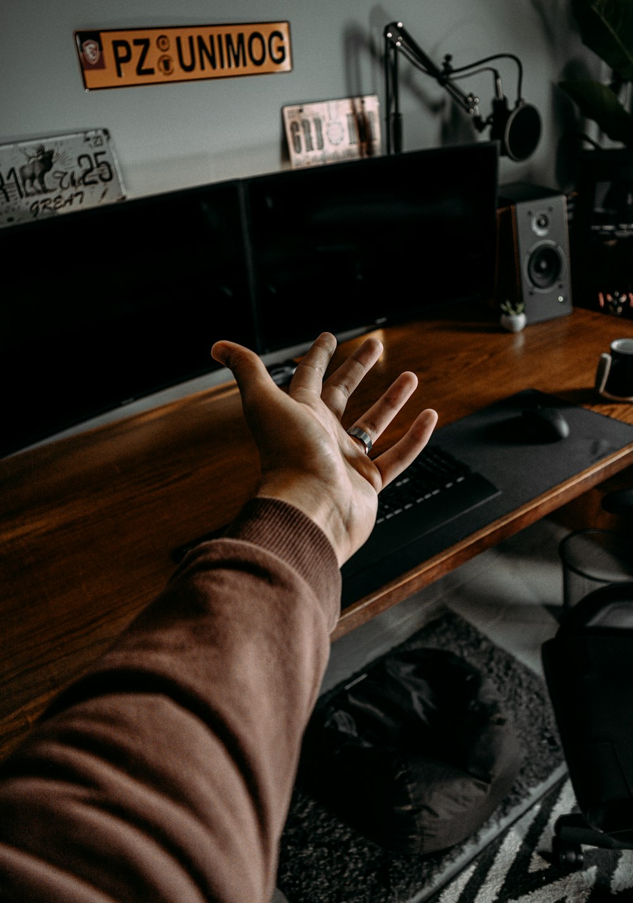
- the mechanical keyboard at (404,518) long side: 16.1 in
